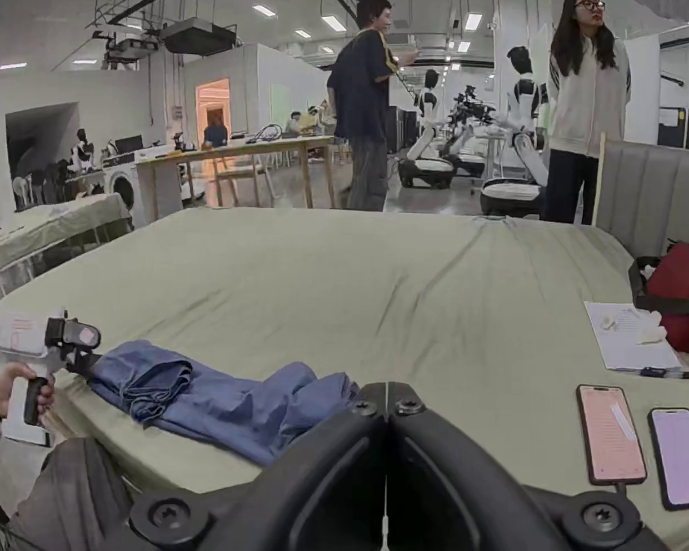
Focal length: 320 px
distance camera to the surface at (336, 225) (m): 1.11
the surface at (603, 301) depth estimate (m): 0.50
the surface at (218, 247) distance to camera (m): 0.98
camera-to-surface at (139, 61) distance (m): 5.49
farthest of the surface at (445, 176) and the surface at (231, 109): surface at (231, 109)
